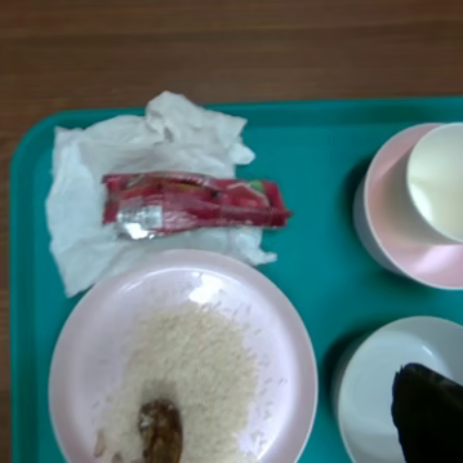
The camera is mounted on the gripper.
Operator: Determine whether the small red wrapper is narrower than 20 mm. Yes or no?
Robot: No
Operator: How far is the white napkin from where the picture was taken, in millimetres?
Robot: 308
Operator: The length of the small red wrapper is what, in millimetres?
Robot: 128
